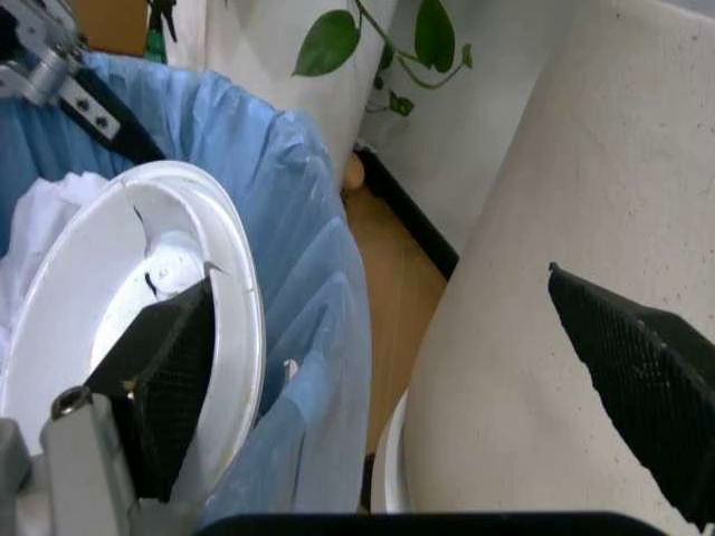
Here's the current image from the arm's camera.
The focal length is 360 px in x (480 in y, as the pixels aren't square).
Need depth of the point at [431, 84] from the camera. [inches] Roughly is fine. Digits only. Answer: 37
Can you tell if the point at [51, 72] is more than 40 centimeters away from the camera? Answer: No
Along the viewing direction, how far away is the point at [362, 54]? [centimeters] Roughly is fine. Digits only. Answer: 66
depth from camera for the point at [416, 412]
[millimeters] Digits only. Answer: 380
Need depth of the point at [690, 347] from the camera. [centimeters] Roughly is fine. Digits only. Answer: 8
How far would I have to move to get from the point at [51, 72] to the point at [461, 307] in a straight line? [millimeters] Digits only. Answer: 302
